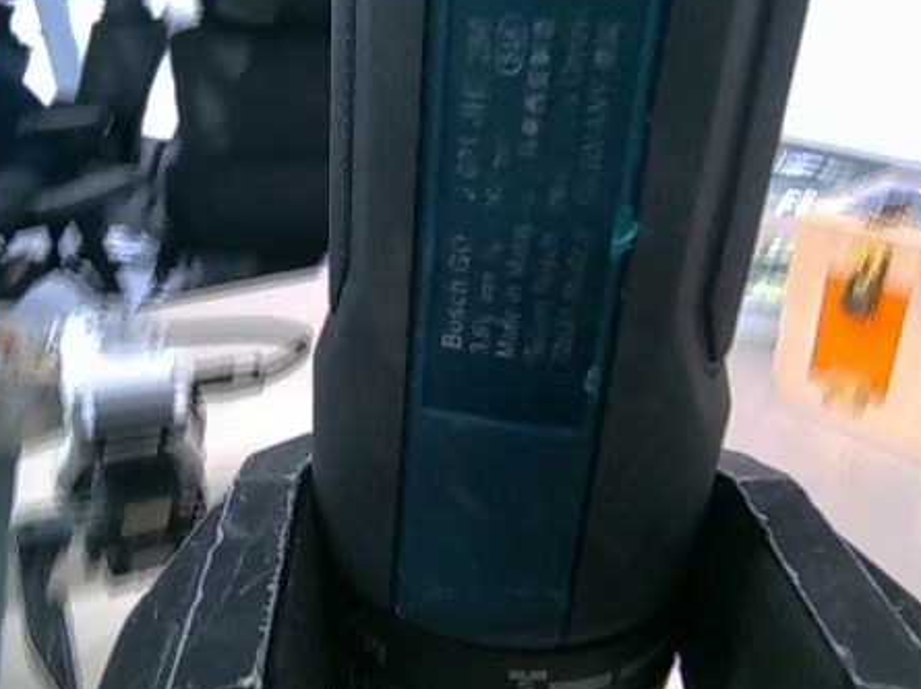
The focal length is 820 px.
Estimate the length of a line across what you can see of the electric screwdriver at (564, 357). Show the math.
Physical size ≈ 3.2 cm
Edges: (319, 347), (722, 365)
Size in the image = √((722 − 319)² + (365 − 347)²) = 403 px
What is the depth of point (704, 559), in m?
0.077
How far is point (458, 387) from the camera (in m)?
0.062
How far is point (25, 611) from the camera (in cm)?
30.6
